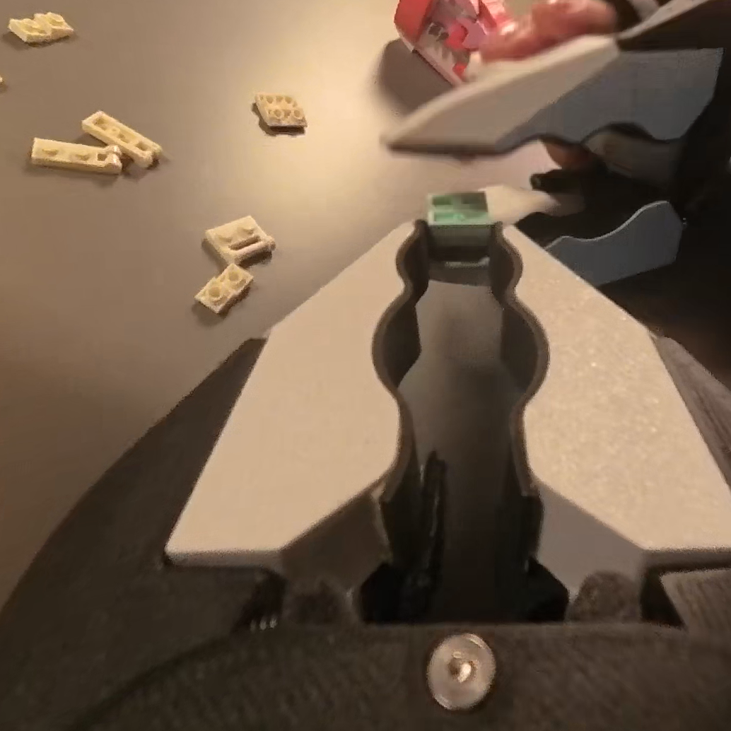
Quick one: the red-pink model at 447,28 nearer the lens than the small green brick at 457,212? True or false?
false
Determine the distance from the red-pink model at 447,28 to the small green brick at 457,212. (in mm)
183 mm
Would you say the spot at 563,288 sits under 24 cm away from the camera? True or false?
true
